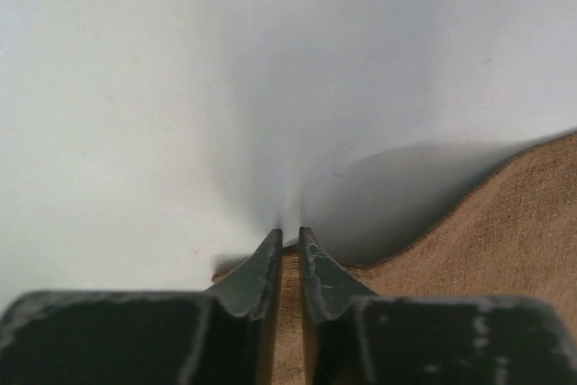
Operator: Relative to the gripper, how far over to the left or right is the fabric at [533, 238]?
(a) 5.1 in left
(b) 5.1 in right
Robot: (b) 5.1 in right
